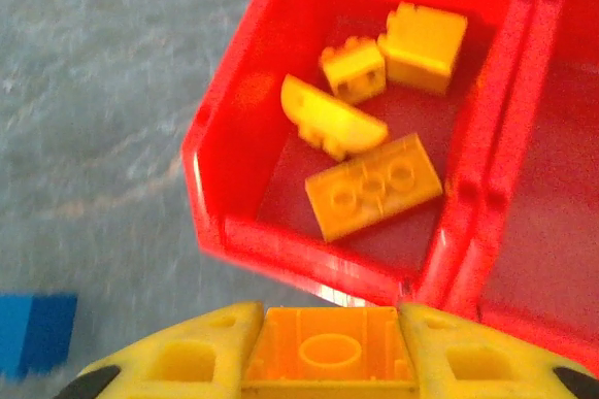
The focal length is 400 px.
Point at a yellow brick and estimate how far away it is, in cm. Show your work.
Pixel: (363, 191)
Edge pixels: (314, 212), (430, 162)
Size in the image = √((430 - 314)² + (212 - 162)²) = 126 px
Actual size ≈ 6.4 cm
Depth = focal length × actual size / size in the image = 400 × 6.4 / 126 = 20.3 cm
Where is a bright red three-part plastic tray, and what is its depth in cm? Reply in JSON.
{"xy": [567, 304], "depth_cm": 19.7}
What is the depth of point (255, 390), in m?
0.067
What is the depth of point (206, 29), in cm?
28.6
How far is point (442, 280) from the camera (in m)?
0.153
